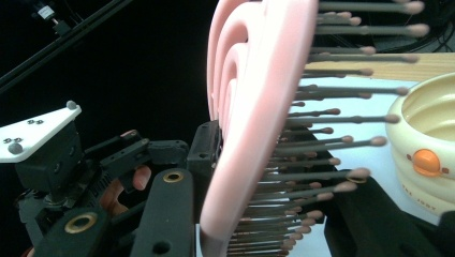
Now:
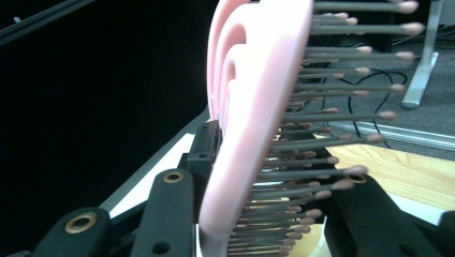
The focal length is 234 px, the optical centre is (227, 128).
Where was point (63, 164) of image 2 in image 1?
[164, 118]
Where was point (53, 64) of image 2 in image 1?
[157, 25]
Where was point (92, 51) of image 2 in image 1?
[188, 11]
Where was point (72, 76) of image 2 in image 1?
[171, 36]
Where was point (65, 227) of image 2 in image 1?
on the gripper
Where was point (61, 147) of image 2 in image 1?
[162, 102]
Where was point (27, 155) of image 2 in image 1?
[138, 107]
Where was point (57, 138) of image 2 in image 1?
[159, 94]
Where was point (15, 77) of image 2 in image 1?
[130, 37]
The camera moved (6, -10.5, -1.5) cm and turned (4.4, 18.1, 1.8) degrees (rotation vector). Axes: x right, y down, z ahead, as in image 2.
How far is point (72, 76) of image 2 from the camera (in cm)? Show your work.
Same point in image 1: (171, 36)
Lens distortion: small
Corrected for the turn = (171, 36) rotated by (-4.4, -18.1, -1.8) degrees = (83, 48)
Disparity in y = 48 − 76 = -28 px
Pixels from centre = 48 − 128 = -80 px
Depth = (focal length × move down − pixels from centre × move ahead) / disparity = (234 × (-10.5) − (-80) × (-1.5)) / (-28) = (-2457 − 120) / (-28) = -2577 / (-28) = 92.0 cm
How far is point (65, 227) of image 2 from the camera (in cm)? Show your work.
Same point in image 1: it moves with the camera, so can't triangulate
Estimated depth ≈ 5.5 cm
